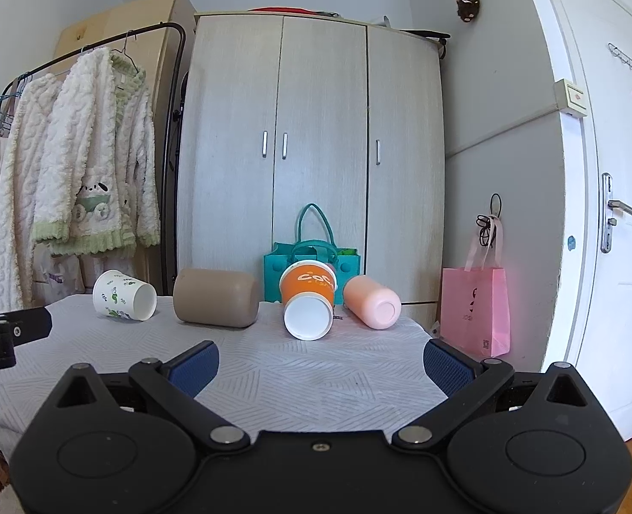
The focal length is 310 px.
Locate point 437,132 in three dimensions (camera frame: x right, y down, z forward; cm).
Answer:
(50.7, -52.7, 119.6)

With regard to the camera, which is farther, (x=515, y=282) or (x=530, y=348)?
(x=515, y=282)

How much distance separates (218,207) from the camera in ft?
3.546

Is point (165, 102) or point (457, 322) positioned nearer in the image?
point (457, 322)

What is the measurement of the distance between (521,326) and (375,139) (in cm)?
83.4

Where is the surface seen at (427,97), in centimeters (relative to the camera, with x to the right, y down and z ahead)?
(46.6, -67.8, 117.0)

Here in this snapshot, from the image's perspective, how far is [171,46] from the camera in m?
1.112

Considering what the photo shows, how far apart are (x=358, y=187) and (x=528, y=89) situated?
2.310ft

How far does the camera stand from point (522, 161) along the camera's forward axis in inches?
29.99

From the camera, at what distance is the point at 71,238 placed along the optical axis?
68.0 cm

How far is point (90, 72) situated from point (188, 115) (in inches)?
17.44

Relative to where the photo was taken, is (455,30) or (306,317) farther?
(455,30)

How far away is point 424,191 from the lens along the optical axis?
1.212 m

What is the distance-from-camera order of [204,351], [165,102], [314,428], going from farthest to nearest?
1. [165,102]
2. [314,428]
3. [204,351]

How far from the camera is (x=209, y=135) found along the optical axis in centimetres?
104.3

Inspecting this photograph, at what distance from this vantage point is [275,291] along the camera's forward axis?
0.961 m

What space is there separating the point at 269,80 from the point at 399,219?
28.90 inches

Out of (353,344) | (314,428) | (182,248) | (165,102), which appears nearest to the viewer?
(314,428)

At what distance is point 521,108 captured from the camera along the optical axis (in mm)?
729

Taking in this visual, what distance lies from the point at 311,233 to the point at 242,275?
747 mm

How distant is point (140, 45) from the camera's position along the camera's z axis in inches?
39.92

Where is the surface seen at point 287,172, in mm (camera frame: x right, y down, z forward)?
(-103, -302, 1110)

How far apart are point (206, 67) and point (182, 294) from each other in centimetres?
101.5
